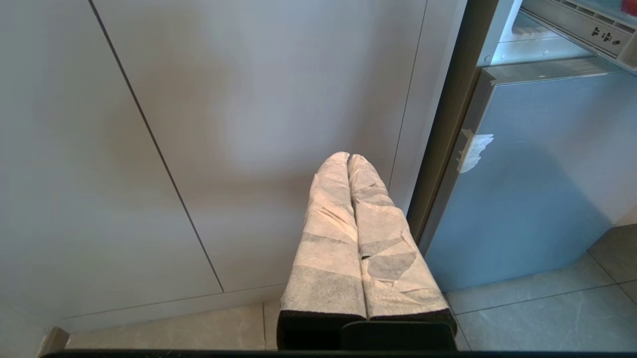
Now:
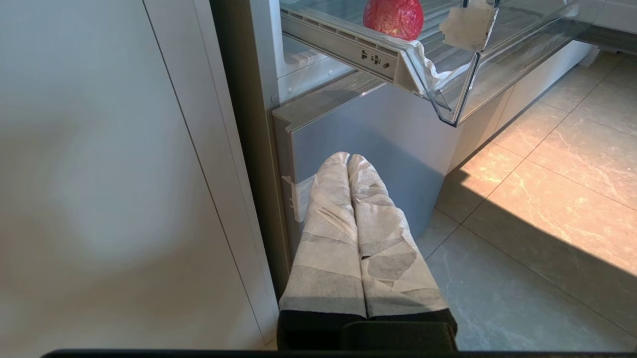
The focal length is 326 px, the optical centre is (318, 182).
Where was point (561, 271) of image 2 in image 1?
out of view
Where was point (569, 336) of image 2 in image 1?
out of view
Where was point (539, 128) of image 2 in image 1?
out of view
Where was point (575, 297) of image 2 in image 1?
out of view
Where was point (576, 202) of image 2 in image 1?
out of view
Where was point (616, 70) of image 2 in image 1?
out of view
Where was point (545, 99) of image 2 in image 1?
out of view
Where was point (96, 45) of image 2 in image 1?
out of view
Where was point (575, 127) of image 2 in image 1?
out of view
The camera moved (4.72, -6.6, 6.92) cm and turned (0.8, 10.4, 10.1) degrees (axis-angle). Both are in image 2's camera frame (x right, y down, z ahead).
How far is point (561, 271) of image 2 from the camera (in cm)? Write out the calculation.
Same point in image 1: out of view, so can't triangulate
Depth by eye ≈ 113.6 cm
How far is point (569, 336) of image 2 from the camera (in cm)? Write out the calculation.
Same point in image 1: out of view, so can't triangulate
Depth by eye ≈ 98.4 cm
